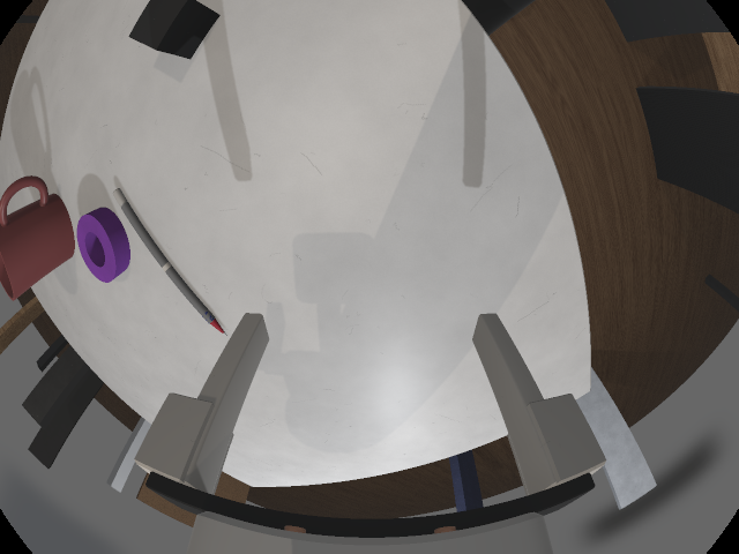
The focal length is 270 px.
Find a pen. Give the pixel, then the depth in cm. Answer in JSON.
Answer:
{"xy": [164, 261], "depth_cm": 16.0}

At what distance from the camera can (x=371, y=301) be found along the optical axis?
0.177 metres

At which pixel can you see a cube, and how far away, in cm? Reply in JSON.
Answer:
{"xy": [184, 39], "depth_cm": 8.2}

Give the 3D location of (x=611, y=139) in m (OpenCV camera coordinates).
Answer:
(1.030, -0.588, 0.718)

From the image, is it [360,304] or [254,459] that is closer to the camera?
[360,304]

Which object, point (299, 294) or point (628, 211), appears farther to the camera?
point (628, 211)

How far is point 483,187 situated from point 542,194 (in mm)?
41

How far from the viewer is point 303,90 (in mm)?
116

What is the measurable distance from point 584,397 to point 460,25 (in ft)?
5.415

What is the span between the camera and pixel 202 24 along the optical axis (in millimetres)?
83

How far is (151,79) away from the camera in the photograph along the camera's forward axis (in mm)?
102

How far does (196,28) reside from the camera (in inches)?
3.23

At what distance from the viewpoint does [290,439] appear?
0.278m

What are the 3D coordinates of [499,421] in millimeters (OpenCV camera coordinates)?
(147, 165, 253)

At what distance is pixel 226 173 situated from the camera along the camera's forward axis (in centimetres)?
13.7

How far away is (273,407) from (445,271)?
216mm

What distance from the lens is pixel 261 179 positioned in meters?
0.140

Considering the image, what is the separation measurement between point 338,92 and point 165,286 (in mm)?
192
